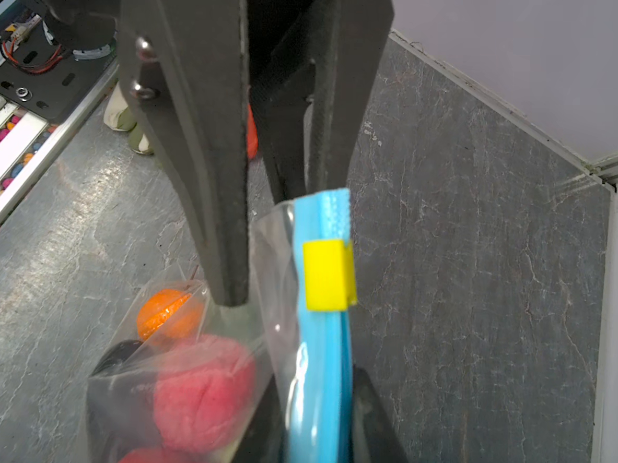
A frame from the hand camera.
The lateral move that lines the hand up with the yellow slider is 0.4 centimeters to the right.
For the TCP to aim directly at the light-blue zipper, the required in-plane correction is 0.2 centimeters to the right and 1.9 centimeters up.
